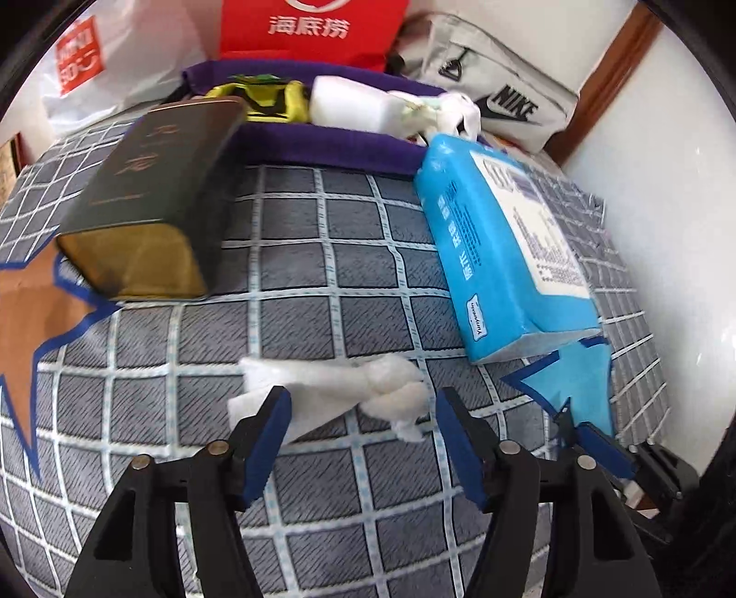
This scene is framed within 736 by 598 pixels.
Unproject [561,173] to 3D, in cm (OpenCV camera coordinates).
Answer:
(40.2, -29.7, 41.2)

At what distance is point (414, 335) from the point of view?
157mm

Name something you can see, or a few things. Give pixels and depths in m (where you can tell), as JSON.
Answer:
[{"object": "red paper bag", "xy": [313, 27]}, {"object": "blue tissue pack", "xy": [501, 257], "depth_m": 0.127}, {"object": "light blue paper star", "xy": [582, 382], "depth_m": 0.178}, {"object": "checked cloth", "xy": [321, 229], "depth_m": 0.172}, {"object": "orange paper star", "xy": [23, 313]}]

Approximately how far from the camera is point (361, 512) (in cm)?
11.1

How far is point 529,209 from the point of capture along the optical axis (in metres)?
0.15

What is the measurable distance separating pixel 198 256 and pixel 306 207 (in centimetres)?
9.1

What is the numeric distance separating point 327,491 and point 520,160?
47.6cm

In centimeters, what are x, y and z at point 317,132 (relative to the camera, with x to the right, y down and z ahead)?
(-3.3, -13.3, 16.7)

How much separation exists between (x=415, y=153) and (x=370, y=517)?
0.779 ft

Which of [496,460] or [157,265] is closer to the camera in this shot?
[496,460]

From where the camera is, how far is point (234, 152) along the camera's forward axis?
134 mm

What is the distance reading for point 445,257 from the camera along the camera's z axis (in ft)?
0.59

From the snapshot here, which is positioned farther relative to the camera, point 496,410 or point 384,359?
point 496,410

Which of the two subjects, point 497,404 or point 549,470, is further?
point 497,404

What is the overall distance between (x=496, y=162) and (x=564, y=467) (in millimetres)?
194

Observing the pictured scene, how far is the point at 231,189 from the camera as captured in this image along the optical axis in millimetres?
148

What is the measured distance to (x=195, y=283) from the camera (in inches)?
4.64

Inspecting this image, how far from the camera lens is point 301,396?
11.7cm
